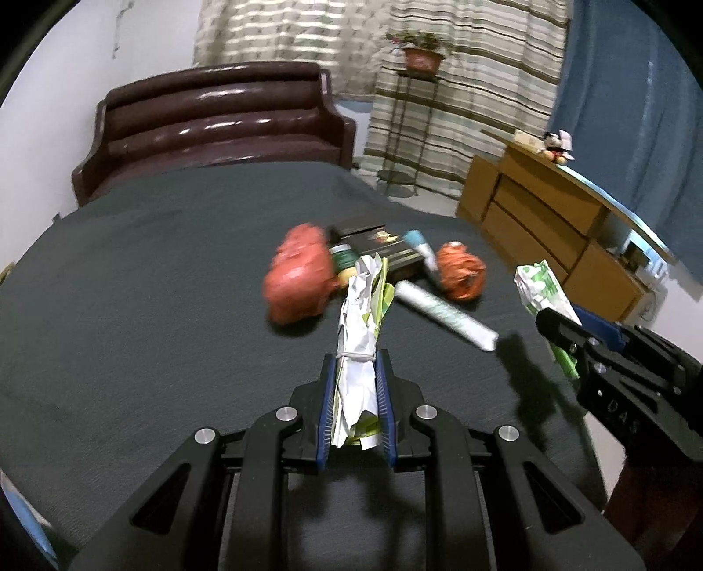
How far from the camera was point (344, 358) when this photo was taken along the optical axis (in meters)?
0.104

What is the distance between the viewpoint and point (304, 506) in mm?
98

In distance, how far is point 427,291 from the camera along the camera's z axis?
222 millimetres

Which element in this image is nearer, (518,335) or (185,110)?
(518,335)

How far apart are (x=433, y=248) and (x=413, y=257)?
69 mm

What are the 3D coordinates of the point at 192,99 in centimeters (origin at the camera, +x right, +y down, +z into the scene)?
(-108.6, -131.2, 119.6)

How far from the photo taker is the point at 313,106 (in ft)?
5.278

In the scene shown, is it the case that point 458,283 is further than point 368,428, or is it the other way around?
point 458,283

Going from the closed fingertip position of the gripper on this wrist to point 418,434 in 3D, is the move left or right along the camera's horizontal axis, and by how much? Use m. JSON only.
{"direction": "right", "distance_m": 0.019}

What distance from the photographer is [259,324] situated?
0.176m

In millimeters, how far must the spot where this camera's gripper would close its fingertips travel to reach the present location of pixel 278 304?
64

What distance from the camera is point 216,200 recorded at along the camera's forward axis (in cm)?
30.9

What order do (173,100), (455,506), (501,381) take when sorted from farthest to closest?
(173,100), (501,381), (455,506)

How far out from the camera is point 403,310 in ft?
0.662

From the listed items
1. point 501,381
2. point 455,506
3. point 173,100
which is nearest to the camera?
point 455,506

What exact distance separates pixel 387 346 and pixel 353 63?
2191 mm

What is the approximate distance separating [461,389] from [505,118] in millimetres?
1914

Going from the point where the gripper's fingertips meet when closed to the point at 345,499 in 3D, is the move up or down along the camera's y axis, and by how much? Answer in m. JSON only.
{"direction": "down", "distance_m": 0.064}

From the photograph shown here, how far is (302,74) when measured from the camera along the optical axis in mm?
1428

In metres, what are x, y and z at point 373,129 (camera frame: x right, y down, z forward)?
(0.143, -1.279, 1.795)

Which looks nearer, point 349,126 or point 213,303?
point 213,303

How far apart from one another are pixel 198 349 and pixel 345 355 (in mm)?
110

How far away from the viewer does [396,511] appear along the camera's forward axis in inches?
3.94

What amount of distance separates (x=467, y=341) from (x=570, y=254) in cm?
103.7

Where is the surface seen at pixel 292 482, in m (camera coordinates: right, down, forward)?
(-0.031, 0.091, 0.107)

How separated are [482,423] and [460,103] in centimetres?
198.9

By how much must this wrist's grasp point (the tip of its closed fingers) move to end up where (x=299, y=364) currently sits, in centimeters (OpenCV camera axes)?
(-3.3, 0.7, 2.8)
